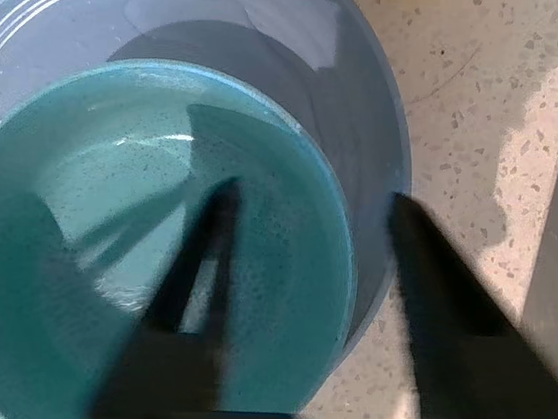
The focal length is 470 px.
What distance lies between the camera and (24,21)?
0.595ft

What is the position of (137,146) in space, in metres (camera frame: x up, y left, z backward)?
(0.022, 0.049, -0.164)

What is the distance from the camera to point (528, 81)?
196 millimetres

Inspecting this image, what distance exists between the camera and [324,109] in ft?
0.62

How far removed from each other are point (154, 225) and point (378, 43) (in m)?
0.11

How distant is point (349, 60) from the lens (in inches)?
7.24

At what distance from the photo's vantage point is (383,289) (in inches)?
7.02

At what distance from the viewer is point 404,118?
179 millimetres

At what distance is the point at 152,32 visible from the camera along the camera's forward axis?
0.19 m

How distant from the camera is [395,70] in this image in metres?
0.19

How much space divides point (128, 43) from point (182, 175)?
0.07 metres

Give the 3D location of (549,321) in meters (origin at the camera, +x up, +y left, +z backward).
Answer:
(-0.102, -0.246, -0.430)

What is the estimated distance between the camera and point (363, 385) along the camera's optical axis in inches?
7.82

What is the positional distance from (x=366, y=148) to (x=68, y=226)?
114mm

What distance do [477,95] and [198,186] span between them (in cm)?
12.0

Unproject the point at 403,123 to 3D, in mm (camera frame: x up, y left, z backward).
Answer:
(32, -47, -179)

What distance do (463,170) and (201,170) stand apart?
0.354 ft

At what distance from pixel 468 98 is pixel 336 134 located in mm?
58
